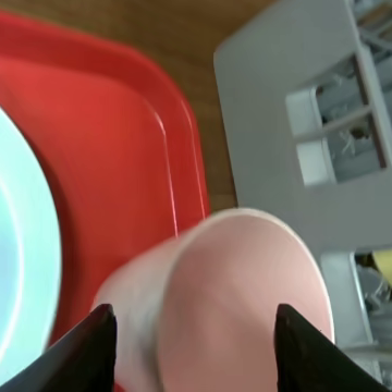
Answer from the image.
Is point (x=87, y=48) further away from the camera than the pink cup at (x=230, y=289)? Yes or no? yes
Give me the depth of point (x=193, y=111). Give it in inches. roughly 9.2 inches
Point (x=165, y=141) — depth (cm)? roughly 21.3 centimeters
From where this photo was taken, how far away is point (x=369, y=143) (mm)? roughly 176 millimeters
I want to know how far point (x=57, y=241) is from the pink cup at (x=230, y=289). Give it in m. roughly 0.073 meters
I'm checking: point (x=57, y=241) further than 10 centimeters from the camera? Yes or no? yes
